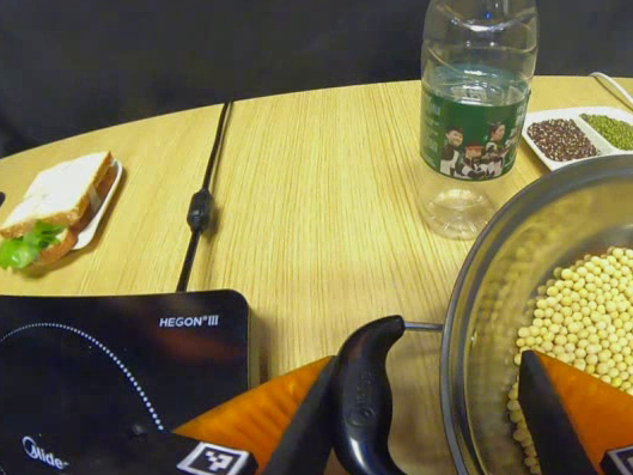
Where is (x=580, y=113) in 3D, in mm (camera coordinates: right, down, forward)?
(262, -142, 299)

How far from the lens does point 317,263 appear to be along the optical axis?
0.265m

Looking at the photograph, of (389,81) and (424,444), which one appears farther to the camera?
(389,81)

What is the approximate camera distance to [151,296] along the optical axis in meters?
0.208

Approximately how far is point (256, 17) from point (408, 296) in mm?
395

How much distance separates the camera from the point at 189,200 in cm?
33.6

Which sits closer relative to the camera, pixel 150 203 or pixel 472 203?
pixel 472 203

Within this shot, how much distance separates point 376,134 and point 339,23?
183mm

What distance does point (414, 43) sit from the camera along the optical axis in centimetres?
39.9

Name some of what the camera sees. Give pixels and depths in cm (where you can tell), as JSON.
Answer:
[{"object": "flat black induction cooktop", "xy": [102, 360]}, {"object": "round steel pot", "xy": [616, 231], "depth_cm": 18.6}]

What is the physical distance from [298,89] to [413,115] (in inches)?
7.16

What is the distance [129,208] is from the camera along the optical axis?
0.342m

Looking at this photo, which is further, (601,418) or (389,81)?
(389,81)

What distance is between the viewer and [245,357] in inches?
6.86

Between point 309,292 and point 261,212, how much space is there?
0.095 metres

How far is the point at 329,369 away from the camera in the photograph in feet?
0.474

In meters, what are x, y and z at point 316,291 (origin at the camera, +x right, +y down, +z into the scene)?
(-0.001, 0.040, 0.250)

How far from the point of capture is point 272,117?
412 millimetres
